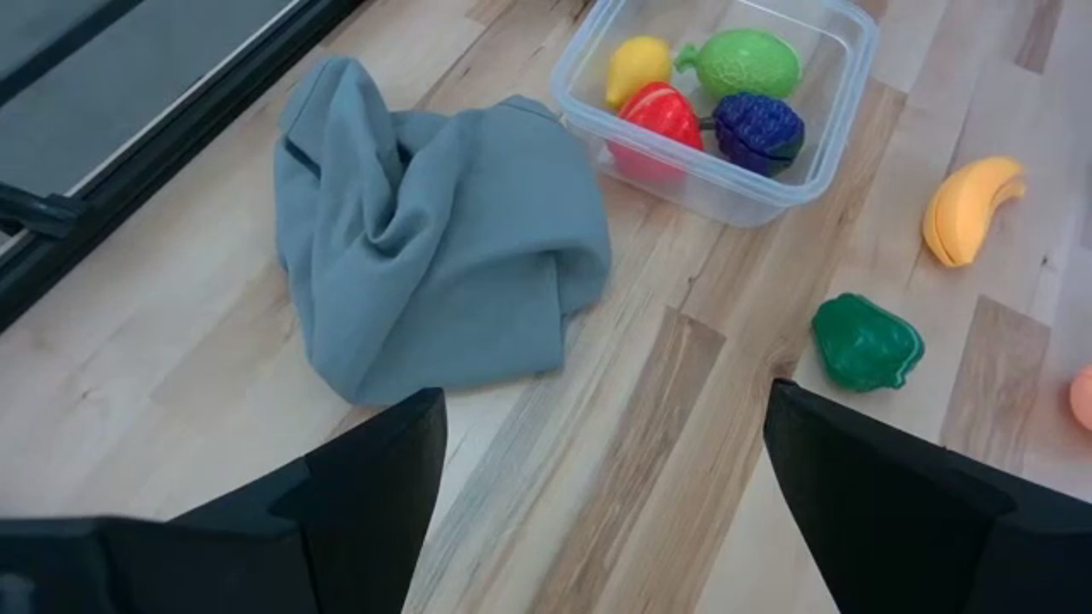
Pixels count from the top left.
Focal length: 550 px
Q: If a claw at its widest opening fit the banana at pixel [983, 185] with no room to spare, could it pick up the grey cloth at pixel [446, 244]?
A: no
Q: To separate the red fruit at pixel [657, 110] from the banana by inserting the gripper between them, on which side of the red fruit at pixel [657, 110] does it enter in the image, left or right?
A: right
Q: Suppose a fan blew on the banana from the side that faces the centre of the picture. Which way would it get pushed, right or left?
A: right
Q: If held right in front of the wrist camera, which would block more of the view, the grey cloth at pixel [446, 244] or the banana?
A: the grey cloth
